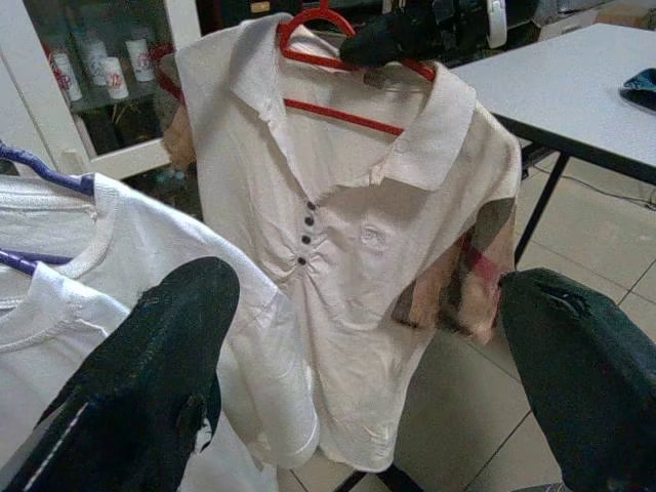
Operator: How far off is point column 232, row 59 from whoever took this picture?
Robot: Point column 232, row 59 sits 383 mm from the camera.
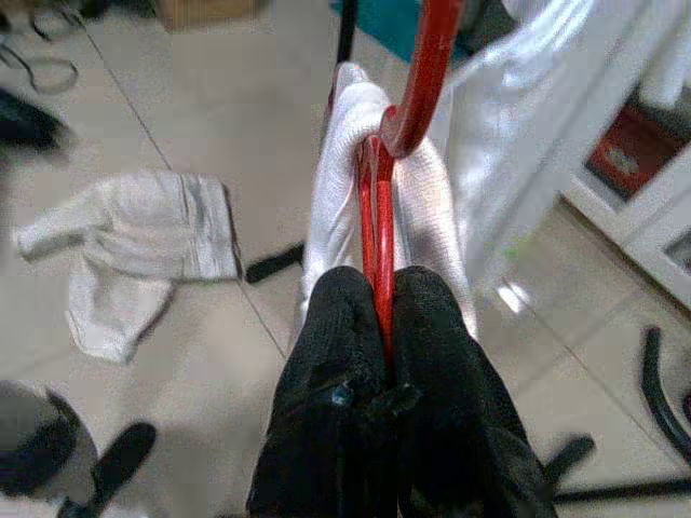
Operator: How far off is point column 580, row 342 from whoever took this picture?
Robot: Point column 580, row 342 sits 975 mm from the camera.
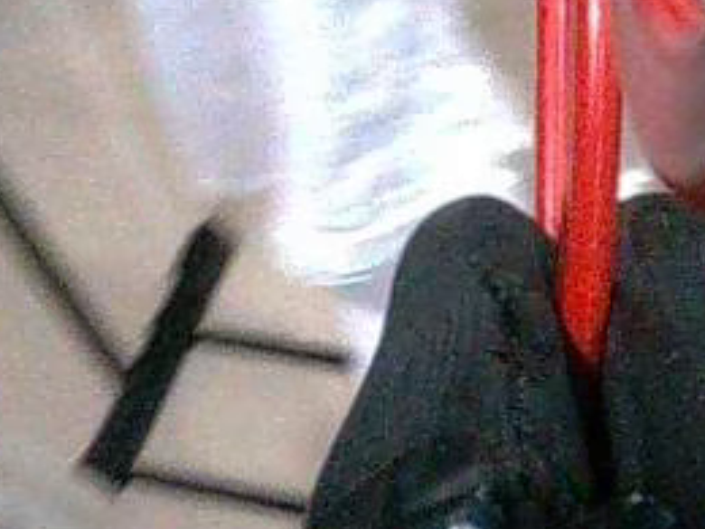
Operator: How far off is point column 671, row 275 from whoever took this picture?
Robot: Point column 671, row 275 sits 75 mm from the camera.
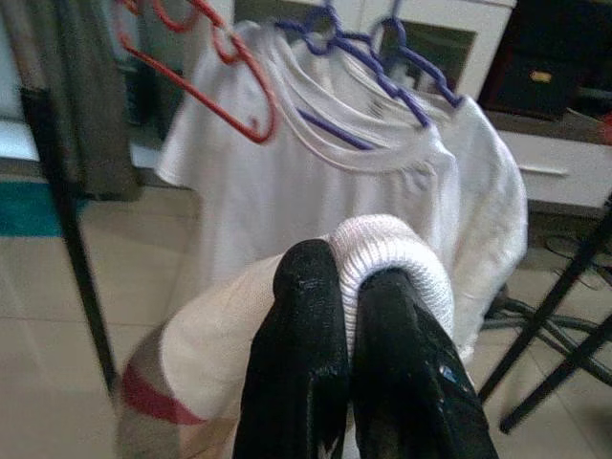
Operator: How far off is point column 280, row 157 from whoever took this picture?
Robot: Point column 280, row 157 sits 452 mm from the camera.
